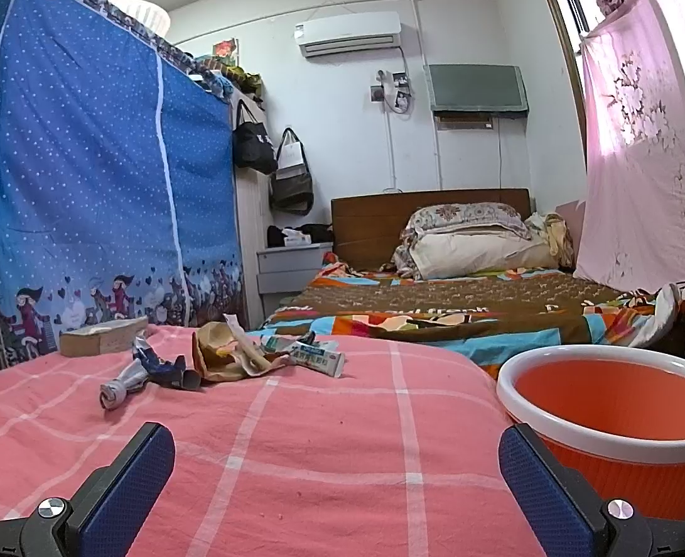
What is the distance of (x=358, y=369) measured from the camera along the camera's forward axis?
0.347 meters

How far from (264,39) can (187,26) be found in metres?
0.863

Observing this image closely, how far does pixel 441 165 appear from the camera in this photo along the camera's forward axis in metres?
2.624

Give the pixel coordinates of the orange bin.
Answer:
[620, 427]

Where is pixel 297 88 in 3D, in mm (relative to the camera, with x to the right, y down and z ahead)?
(-337, -1473, 2717)

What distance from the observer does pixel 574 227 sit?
74.55 inches

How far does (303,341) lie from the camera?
14.87 inches

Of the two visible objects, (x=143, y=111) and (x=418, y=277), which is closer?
(x=143, y=111)

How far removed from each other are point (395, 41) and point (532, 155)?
130.1cm

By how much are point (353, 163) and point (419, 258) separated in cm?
101.2

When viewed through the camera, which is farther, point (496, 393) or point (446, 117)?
point (446, 117)

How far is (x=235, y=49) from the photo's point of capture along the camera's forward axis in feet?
9.015

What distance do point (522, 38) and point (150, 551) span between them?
120.32 inches

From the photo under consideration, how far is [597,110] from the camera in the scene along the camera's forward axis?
141.8 centimetres

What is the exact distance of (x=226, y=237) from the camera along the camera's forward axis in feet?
6.023

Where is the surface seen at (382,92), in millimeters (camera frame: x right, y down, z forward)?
(300, -1376, 2617)

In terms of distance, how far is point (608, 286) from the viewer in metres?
1.294

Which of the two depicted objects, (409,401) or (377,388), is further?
(377,388)
